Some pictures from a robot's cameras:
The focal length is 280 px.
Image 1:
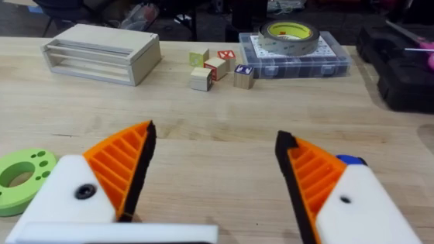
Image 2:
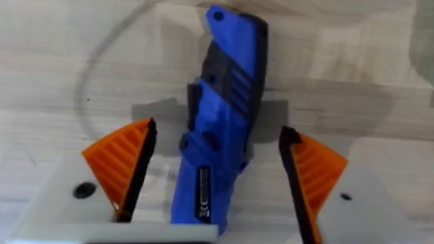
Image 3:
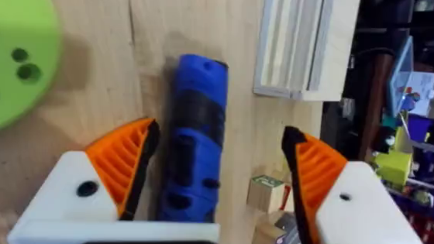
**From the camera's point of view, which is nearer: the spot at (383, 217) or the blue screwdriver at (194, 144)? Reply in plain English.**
The spot at (383, 217) is in front.

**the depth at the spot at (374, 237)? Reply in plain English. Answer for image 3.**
Looks like 0.126 meters.

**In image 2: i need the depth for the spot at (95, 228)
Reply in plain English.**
Depth: 0.118 meters.

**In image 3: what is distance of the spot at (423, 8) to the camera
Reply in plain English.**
Roughly 2.979 meters from the viewpoint.

